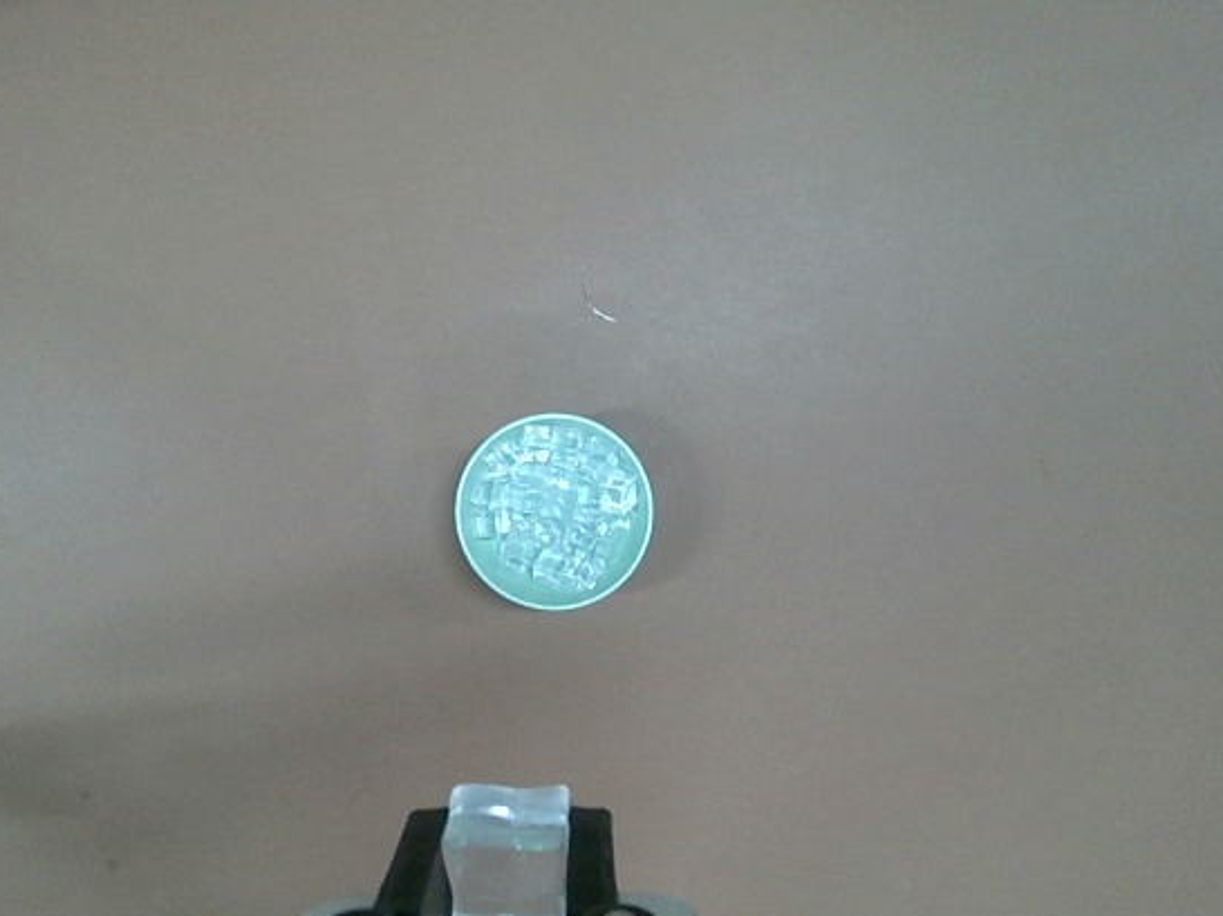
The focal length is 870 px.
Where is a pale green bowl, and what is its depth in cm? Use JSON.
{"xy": [471, 527], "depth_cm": 59.6}
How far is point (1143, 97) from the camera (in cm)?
58.8
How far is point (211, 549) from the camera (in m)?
0.65
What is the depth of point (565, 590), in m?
0.60
